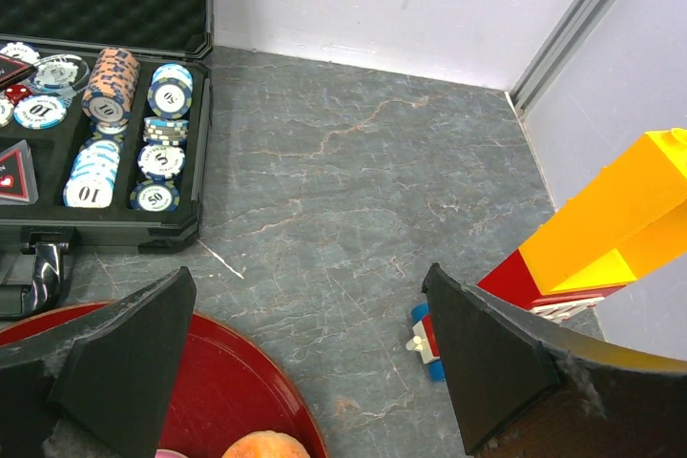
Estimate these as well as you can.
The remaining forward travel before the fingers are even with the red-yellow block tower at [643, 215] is 3.3 centimeters.
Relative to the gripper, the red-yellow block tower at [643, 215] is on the right.
